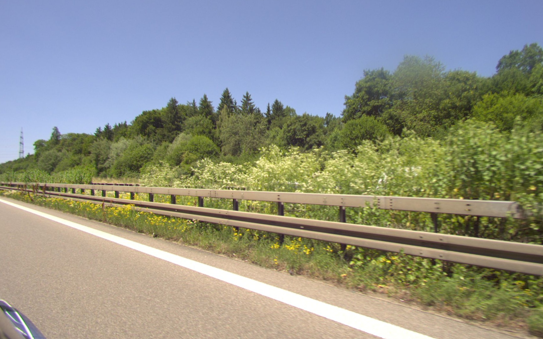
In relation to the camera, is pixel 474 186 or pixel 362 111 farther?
pixel 362 111

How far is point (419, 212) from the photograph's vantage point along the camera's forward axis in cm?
454

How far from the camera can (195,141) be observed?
205 feet

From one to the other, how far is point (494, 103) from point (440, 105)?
8168 millimetres

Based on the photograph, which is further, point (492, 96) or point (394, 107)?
point (394, 107)

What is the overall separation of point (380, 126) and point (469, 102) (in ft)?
36.7

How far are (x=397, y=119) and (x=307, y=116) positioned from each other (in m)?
18.1

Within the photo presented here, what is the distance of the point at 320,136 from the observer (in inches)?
2150

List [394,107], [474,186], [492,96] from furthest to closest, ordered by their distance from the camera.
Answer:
[394,107] → [492,96] → [474,186]

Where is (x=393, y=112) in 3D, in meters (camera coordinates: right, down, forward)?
(17.15, -7.79, 43.21)

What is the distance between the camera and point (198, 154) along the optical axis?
61452mm

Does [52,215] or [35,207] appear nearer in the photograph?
[52,215]

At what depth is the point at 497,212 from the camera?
11.5 ft

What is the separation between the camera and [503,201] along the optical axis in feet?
11.2

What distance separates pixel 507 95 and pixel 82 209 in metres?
38.4

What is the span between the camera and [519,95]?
28.9 metres

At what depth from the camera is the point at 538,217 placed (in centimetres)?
327

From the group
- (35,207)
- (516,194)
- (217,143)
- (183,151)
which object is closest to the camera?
(516,194)

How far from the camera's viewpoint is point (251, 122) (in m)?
64.5

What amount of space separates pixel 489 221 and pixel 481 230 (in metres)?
0.38

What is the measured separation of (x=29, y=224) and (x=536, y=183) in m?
12.4

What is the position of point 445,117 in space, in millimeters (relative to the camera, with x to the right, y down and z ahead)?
(21174, -6193, 37534)

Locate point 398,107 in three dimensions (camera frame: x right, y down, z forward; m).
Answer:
(16.78, -8.03, 40.72)
